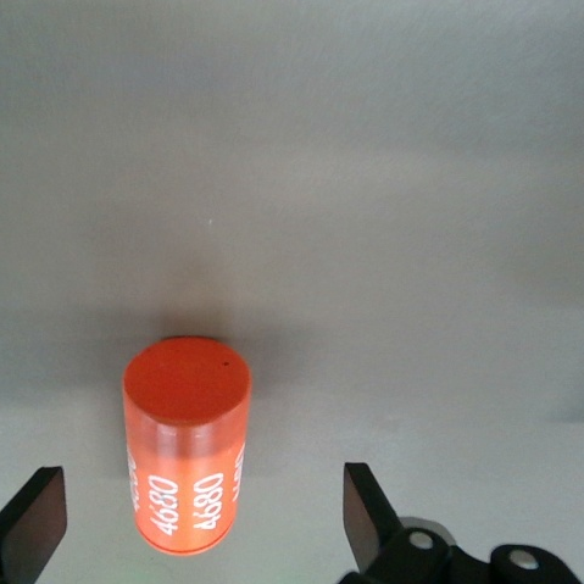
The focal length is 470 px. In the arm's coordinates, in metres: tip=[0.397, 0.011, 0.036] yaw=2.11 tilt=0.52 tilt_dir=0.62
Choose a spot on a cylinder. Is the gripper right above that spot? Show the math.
Cylinder: pixel (187, 444)
Going straight down, the gripper lands at: (206, 466)
Gap right in the picture ≈ -0.005 m
Gap up in the picture ≈ 0.013 m
Picture right, in the arm's axes = (cos(yaw), sin(yaw)) = (cos(2.11), sin(2.11)) = (-0.513, 0.858)
Picture up, in the arm's axes = (-sin(yaw), cos(yaw)) = (-0.858, -0.513)
Move = gap right · picture right + gap up · picture up = -0.005 · (-0.513, 0.858) + 0.013 · (-0.858, -0.513) = (-0.009, -0.011) m
Target = tip + move = (0.397, 0.011) + (-0.009, -0.011) = (0.388, 0.000) m
Length of the move = √((-0.009)² + (-0.011)²) = 0.014 m
Lined up (within 0.02 m)? 0.014 < 0.02, so yes
